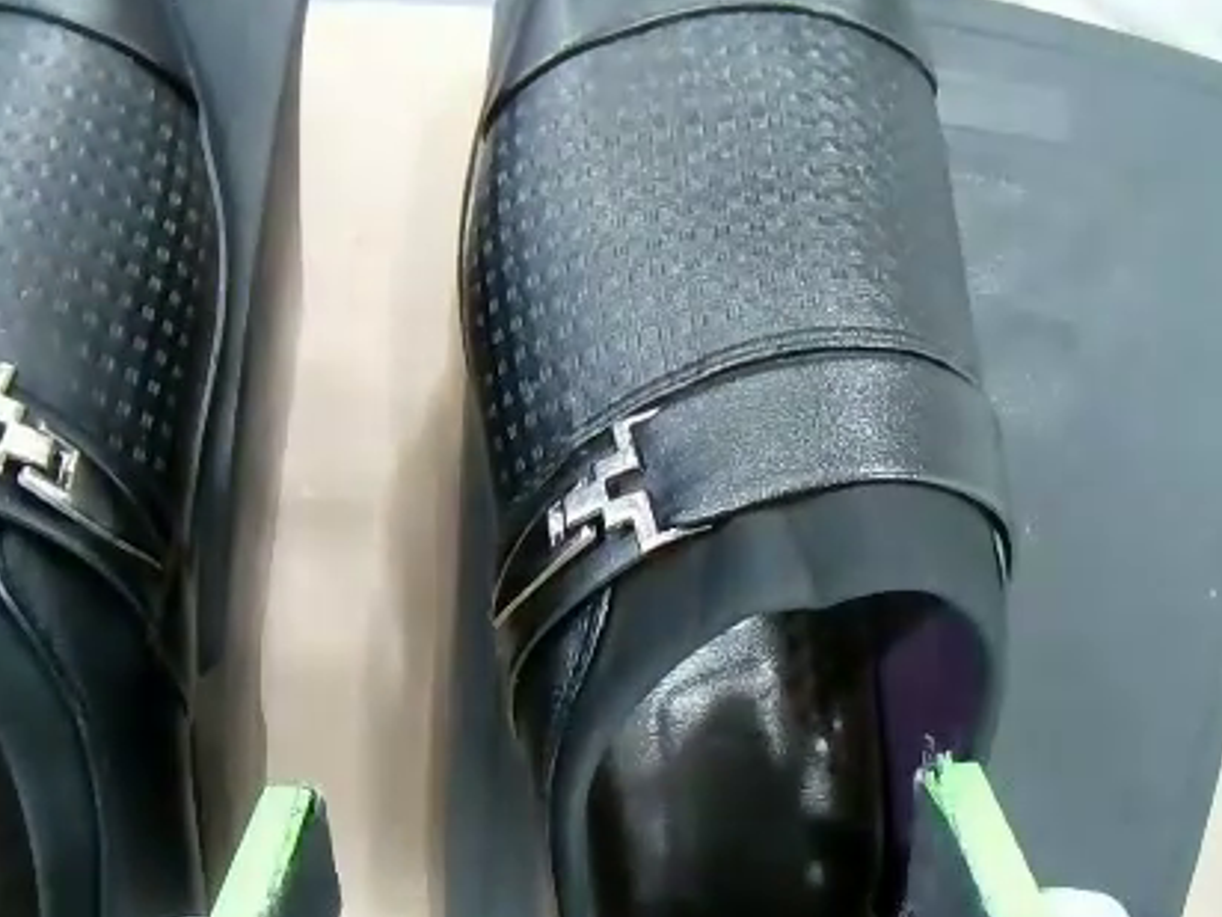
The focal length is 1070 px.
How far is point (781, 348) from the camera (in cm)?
15.8
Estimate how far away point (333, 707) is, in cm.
30.6
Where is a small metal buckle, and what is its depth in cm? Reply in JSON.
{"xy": [591, 508], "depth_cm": 16.0}
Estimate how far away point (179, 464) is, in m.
0.19
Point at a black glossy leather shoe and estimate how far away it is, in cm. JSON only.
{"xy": [742, 419], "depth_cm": 15.3}
